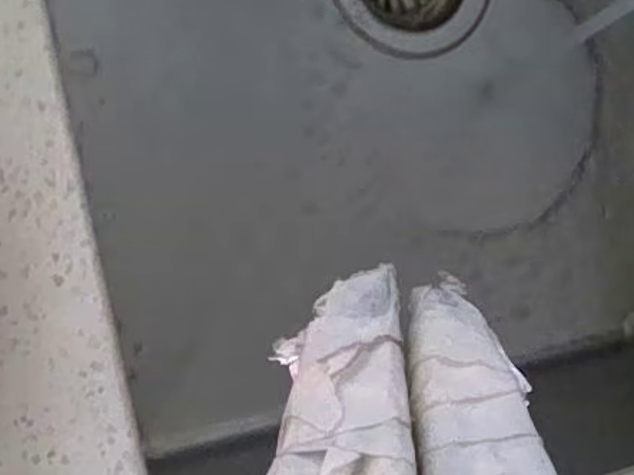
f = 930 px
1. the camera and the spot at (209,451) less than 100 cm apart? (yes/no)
Yes
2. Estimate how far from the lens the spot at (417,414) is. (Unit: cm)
9.7 cm
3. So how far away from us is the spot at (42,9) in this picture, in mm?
324 mm
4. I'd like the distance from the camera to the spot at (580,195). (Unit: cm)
64.8 cm
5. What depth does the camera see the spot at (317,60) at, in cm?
59.7 cm
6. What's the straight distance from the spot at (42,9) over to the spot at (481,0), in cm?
38.1 cm
